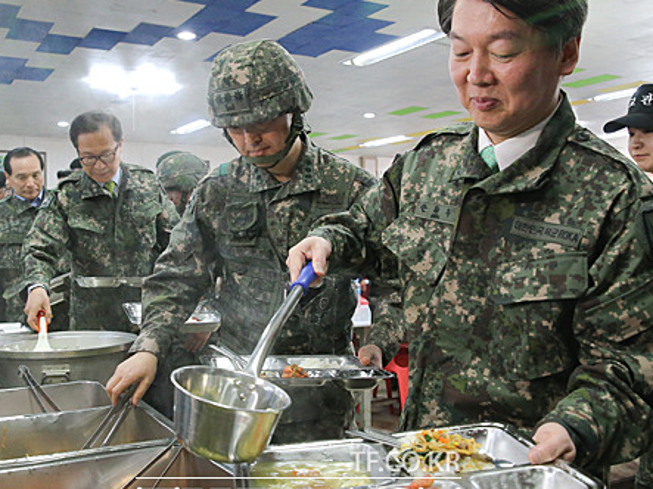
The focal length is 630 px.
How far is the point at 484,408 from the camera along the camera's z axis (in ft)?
3.81

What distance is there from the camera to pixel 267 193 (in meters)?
1.92

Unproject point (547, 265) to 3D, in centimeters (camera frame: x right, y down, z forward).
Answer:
(37, 4, 108)

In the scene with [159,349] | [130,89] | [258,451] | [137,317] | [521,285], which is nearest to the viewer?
[258,451]

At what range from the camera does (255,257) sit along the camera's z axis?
1.92 metres

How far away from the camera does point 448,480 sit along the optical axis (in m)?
0.86

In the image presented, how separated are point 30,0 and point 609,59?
638 cm

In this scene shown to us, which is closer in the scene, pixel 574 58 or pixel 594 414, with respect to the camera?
pixel 594 414

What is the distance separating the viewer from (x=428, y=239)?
1234mm

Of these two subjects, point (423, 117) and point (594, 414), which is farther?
point (423, 117)

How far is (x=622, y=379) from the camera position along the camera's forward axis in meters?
0.98

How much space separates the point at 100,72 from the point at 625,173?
7330mm

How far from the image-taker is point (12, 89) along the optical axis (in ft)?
26.1

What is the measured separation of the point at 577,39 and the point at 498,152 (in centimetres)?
23

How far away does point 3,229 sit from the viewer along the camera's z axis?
420cm

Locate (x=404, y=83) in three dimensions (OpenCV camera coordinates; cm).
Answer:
(105, -218, 858)

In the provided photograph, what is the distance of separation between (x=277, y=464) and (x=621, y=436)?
0.53 meters

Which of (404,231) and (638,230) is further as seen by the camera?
(404,231)

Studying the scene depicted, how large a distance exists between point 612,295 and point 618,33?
21.9 feet

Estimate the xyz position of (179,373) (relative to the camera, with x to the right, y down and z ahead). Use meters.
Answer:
(-0.25, 0.22, 1.05)

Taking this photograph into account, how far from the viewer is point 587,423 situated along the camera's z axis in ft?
3.02

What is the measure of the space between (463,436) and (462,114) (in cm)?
1049

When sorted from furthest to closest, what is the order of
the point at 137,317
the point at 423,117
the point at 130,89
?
the point at 423,117 → the point at 130,89 → the point at 137,317
